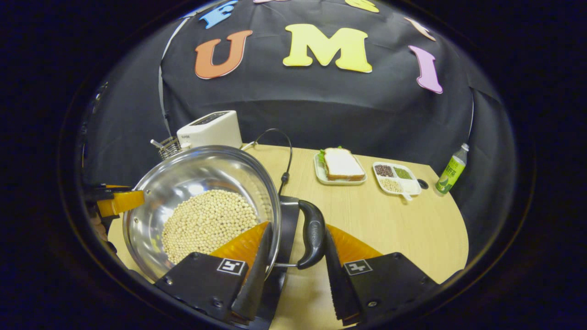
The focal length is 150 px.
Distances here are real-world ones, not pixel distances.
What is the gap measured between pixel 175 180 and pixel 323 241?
0.28 metres

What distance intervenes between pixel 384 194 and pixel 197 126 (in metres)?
0.56

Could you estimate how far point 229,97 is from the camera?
1.784ft

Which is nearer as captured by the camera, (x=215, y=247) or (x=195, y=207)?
(x=215, y=247)

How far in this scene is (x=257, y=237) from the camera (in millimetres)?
111

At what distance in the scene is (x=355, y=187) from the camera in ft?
1.24

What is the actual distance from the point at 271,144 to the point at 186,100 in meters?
0.54

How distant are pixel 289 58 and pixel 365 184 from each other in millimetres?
613

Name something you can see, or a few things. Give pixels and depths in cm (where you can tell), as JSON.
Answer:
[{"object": "divided dish", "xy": [397, 178], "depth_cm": 38.6}, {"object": "pot", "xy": [202, 183], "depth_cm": 23.6}, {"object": "sandwich plate", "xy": [340, 167], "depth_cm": 40.2}, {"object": "green bottle", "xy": [451, 169]}]

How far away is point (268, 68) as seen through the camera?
472 mm

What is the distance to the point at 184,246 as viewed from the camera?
0.486 feet

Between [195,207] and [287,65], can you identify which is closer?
[195,207]

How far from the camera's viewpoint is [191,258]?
0.06 meters

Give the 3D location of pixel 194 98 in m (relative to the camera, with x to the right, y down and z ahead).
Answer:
(-0.494, -0.394, 0.523)

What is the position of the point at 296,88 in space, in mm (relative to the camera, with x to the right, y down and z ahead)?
(9, -372, 526)

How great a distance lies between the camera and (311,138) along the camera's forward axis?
2.123 ft

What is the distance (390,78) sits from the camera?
1.342 feet
